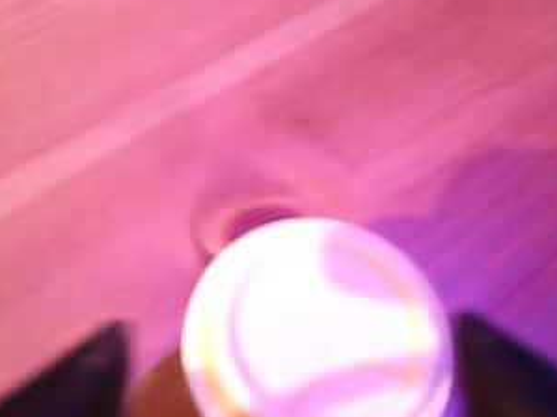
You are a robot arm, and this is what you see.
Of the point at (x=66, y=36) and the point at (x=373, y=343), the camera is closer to the point at (x=373, y=343).
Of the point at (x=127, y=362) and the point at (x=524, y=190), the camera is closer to the point at (x=127, y=362).
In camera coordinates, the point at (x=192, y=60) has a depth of 181 millimetres.
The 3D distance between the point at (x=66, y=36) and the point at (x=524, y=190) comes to 103 millimetres.
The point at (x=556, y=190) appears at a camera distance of 178 millimetres.
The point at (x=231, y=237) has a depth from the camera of 164 millimetres.
